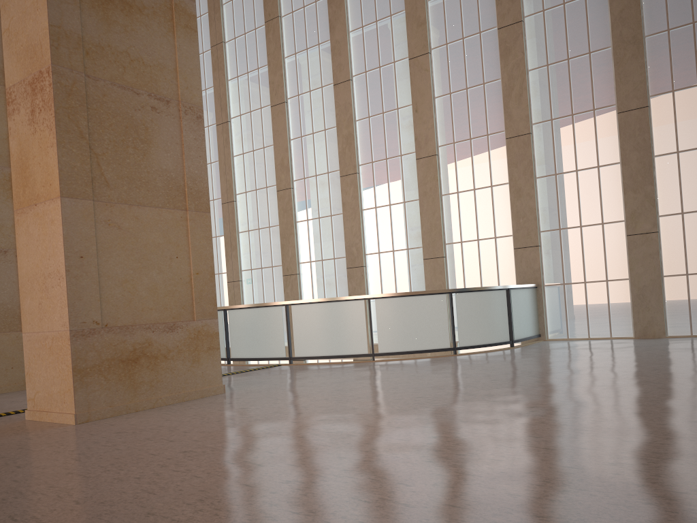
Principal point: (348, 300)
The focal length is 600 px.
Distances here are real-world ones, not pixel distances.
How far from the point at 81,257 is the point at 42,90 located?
268cm

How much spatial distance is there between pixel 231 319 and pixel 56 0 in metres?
10.0

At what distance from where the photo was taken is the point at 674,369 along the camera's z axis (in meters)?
10.5

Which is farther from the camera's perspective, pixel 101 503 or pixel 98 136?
pixel 98 136

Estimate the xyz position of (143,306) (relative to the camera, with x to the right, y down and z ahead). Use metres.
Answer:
(-3.55, 0.09, 10.43)

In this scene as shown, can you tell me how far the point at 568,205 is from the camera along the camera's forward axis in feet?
59.8

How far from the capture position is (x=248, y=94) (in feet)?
84.7

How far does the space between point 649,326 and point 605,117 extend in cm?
615

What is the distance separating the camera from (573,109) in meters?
18.0

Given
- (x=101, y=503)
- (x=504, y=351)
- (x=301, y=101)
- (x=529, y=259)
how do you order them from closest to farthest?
(x=101, y=503) < (x=504, y=351) < (x=529, y=259) < (x=301, y=101)

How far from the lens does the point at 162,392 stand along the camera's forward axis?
10592 mm

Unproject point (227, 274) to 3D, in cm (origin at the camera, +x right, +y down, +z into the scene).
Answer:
(-537, -116, 2675)

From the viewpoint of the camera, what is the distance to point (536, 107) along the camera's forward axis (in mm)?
18663

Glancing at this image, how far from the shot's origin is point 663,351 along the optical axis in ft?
44.4

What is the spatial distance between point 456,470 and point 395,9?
20043 mm

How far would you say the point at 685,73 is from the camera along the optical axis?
16.3 meters

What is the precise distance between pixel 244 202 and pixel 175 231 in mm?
15486

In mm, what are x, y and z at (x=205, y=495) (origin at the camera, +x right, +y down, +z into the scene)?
(-1222, 1657, 5138)

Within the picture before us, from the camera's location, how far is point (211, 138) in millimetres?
27259

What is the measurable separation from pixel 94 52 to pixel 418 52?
13.5 metres

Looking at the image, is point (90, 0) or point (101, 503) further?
point (90, 0)

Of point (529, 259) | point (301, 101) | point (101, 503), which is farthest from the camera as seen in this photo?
point (301, 101)

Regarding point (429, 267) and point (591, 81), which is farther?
point (429, 267)
